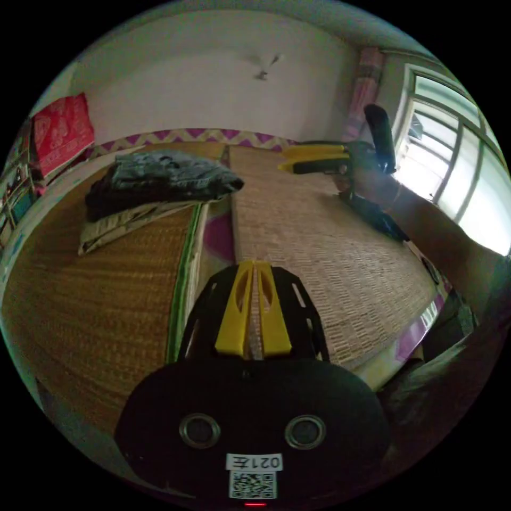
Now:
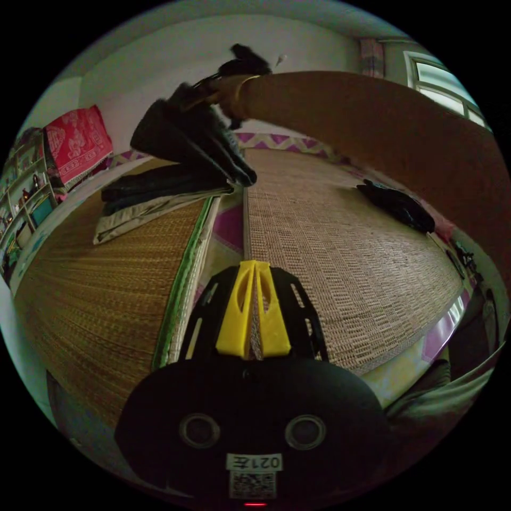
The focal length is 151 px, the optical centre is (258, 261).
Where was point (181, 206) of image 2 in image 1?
[168, 213]
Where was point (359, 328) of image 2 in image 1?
[339, 334]
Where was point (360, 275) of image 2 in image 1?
[340, 286]
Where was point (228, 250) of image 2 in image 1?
[220, 262]
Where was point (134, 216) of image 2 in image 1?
[121, 223]
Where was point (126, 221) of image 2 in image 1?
[113, 229]
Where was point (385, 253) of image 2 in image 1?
[363, 263]
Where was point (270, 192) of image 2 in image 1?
[257, 200]
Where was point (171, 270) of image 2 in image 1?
[167, 286]
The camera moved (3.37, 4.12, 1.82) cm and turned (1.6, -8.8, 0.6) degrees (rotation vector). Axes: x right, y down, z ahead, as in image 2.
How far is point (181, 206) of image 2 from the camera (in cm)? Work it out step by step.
Match in image 1: (168, 213)
Lens distortion: too large to triangulate
Estimated depth ~ 41.2 cm
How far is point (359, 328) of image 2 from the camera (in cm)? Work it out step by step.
Match in image 1: (339, 334)
Lens distortion: too large to triangulate
Estimated depth ~ 22.3 cm
